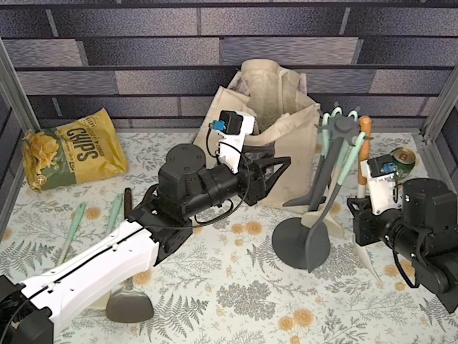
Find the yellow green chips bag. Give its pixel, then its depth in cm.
(90, 147), 109.7 cm
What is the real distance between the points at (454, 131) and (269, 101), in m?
0.535
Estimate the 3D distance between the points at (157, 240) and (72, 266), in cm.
11.9
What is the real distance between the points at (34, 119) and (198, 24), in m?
0.581
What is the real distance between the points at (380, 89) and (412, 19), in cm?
21.3
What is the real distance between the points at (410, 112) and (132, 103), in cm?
81.9
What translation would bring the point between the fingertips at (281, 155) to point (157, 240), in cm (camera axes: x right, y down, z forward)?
-19.6, 12.2, -14.2
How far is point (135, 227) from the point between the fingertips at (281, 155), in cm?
28.5
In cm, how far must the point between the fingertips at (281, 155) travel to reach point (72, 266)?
38.6
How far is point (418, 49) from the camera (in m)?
1.073
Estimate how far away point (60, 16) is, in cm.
99.4
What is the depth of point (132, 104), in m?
1.200
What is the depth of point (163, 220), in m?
0.608
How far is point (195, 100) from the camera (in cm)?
119.2
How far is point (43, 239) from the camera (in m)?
1.010
